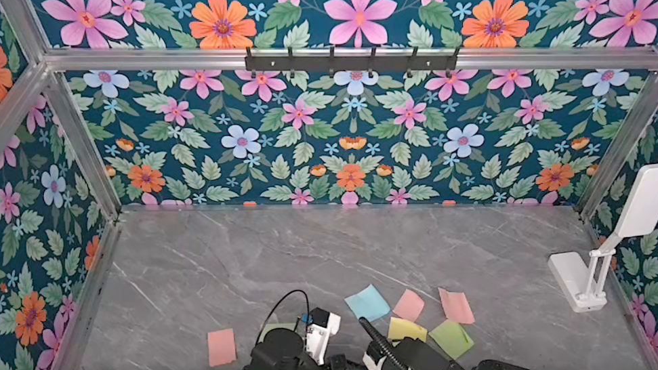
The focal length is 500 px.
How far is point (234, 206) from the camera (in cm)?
124.8
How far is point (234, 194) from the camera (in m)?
1.230
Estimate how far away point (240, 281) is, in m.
1.096
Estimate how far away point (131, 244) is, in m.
1.171
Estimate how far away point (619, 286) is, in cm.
113.8
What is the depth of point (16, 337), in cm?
91.6
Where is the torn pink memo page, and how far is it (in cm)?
(408, 306), 104.8 cm
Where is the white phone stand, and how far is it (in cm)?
(581, 280), 102.0 cm
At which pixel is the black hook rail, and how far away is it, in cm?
(291, 64), 93.5 cm
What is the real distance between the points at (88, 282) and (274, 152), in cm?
52.3
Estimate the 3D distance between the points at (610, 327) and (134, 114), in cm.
109.0
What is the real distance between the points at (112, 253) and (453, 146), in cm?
83.2
